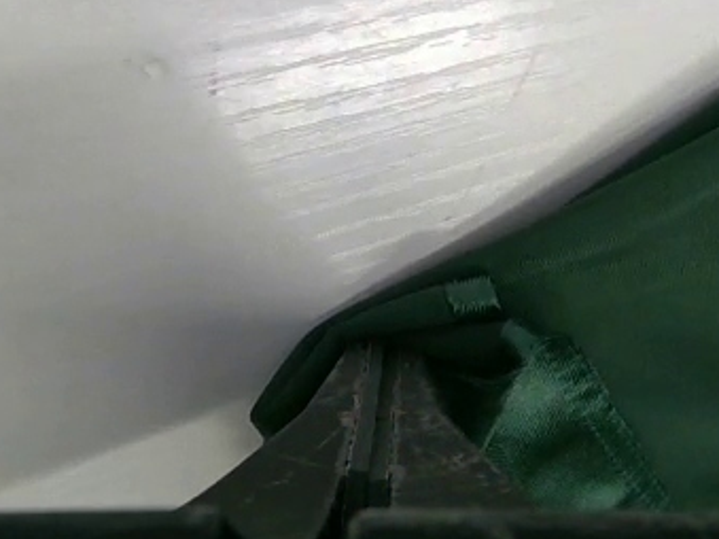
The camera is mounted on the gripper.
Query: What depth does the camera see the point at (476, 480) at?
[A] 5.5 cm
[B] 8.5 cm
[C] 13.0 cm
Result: [B] 8.5 cm
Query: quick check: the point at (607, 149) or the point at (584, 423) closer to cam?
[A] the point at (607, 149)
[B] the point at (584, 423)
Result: [A] the point at (607, 149)
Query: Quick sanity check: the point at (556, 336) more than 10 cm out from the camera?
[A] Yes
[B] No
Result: [A] Yes
